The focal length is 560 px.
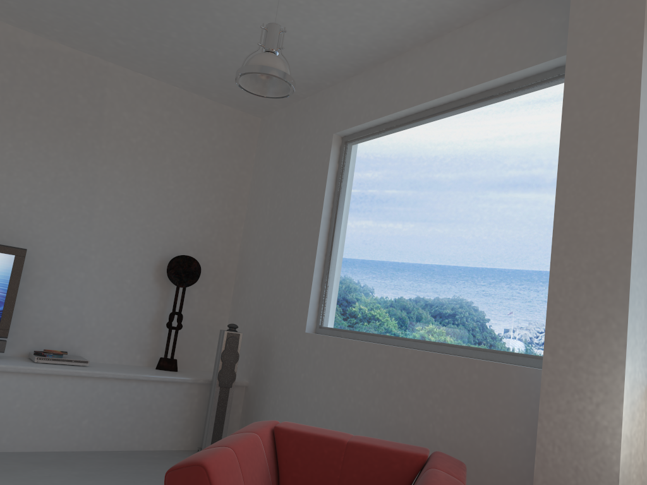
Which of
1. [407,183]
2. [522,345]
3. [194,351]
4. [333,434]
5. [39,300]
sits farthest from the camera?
[194,351]

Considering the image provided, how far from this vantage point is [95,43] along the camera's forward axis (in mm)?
5071

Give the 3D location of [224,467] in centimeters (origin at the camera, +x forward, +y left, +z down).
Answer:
(228, 40, 91)

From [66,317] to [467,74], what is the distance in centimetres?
401

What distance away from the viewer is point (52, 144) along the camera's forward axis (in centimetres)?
511

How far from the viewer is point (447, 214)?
393 cm

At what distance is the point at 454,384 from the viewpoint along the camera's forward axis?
11.2ft

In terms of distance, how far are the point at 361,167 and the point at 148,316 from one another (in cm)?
257

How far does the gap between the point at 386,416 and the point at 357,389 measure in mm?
368

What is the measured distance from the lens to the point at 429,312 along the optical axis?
12.7 feet

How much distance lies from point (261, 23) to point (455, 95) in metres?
1.61

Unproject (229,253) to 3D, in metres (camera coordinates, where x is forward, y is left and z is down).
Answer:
(6.09, 1.02, 0.12)

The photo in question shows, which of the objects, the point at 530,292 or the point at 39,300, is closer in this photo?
the point at 530,292

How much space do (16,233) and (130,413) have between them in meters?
1.86

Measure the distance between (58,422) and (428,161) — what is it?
3.57 metres

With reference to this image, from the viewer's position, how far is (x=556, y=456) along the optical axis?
103 inches

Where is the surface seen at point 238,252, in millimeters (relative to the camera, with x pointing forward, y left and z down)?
(6148, 932, 114)

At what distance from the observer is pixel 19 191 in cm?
493

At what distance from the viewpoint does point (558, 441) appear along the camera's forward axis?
262 centimetres

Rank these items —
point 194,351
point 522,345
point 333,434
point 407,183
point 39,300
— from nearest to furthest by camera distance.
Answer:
point 333,434 → point 522,345 → point 407,183 → point 39,300 → point 194,351

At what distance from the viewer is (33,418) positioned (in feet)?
14.4

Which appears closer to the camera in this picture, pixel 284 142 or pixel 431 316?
pixel 431 316

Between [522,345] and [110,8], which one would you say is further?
[110,8]
